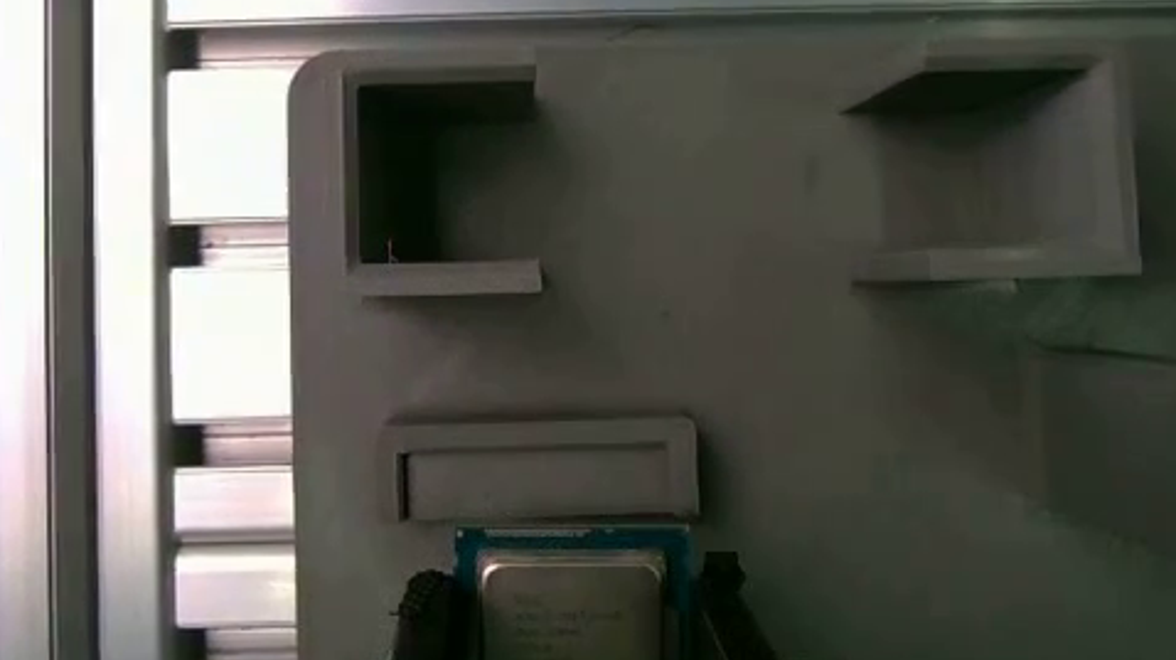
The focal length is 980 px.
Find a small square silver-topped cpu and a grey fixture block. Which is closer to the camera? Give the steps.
Small square silver-topped cpu: at (569, 621), depth ≈ 15.2 cm
Grey fixture block: at (512, 469), depth ≈ 18.0 cm
Compare the depths: 15.2 < 18.0
Answer: small square silver-topped cpu
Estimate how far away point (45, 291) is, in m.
0.20
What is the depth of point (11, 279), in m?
0.20
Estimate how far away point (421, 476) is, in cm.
18.0
